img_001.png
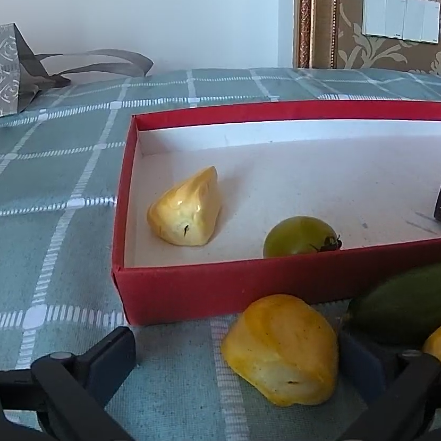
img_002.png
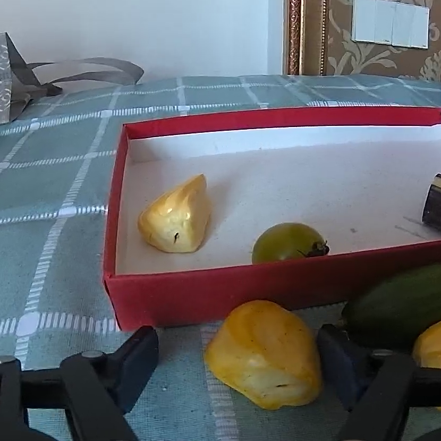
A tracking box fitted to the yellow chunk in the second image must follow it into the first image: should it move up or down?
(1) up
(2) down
1
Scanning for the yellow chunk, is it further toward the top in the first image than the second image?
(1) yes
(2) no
1
